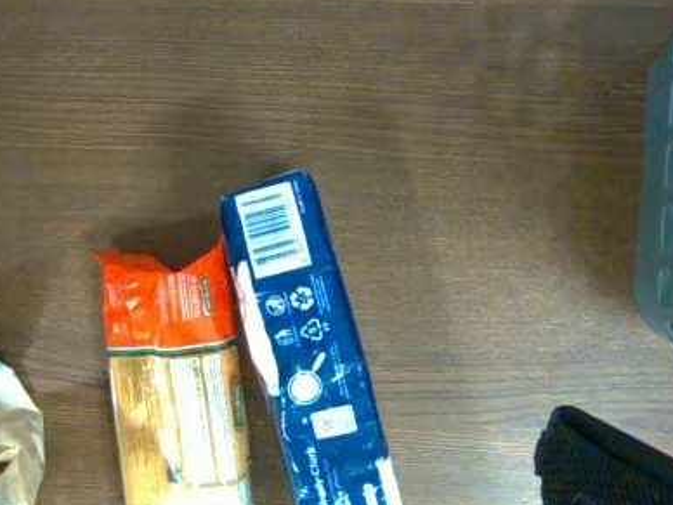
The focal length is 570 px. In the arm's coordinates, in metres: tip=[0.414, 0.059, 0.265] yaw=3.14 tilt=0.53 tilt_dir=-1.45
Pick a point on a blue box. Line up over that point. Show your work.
Blue box: at (294, 304)
Going straight down, the gripper lands at: (291, 335)
Offset right in the picture ≈ 0.001 m
Offset up in the picture ≈ 0.016 m
Picture right, in the arm's axes = (cos(yaw), sin(yaw)) = (cos(3.14), sin(3.14)) = (-1.000, 0.002)
Picture up, in the arm's axes = (-sin(yaw), cos(yaw)) = (-0.002, -1.000)
Move = offset right × picture right + offset up × picture up = 0.001 × (-1.000, 0.002) + 0.016 × (-0.002, -1.000) = (-0.001, -0.016) m
New position = tip + move = (0.414, 0.059) + (-0.001, -0.016) = (0.413, 0.043) m
Distance to move = √((-0.001)² + (-0.016)²) = 0.016 m
Lined up to begin with (within 0.02 m)? 0.016 < 0.02, so yes
